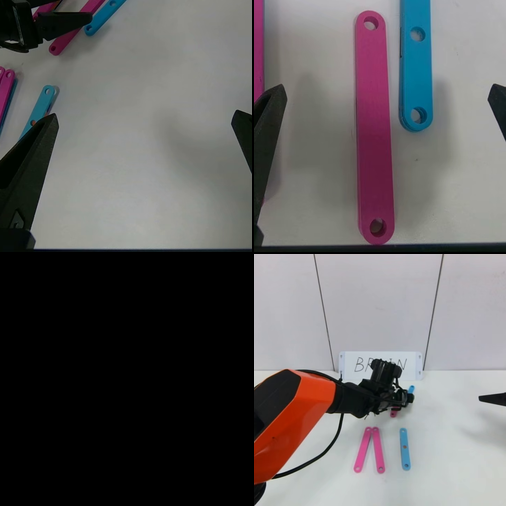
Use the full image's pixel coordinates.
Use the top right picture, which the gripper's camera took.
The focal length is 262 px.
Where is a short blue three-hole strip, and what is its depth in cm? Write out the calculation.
Position in the image: (416, 49)
Opposite edges: (400, 46), (431, 46)
Span in the image = 431 − 400 = 31 px
Physical span ≈ 2.0 cm
Depth = focal length × physical span / span in the image = 262 × 2.0 / 31 = 16.9 cm
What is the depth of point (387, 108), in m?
0.15
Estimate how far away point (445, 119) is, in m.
0.16
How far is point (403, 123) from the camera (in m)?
0.15
